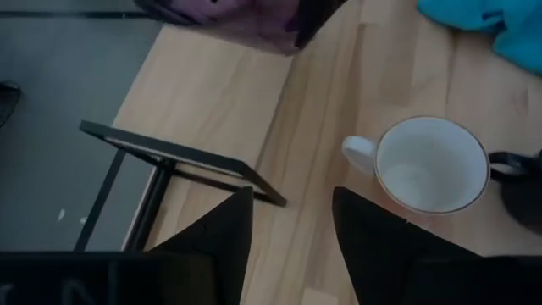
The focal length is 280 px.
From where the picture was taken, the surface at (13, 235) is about 158.0 cm away.
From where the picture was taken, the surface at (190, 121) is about 29.4 cm away.
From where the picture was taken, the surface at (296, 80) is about 45.2 cm away.
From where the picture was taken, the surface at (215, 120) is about 28.5 cm away.
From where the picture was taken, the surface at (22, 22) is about 244.4 cm away.
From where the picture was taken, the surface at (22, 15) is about 249.0 cm away.
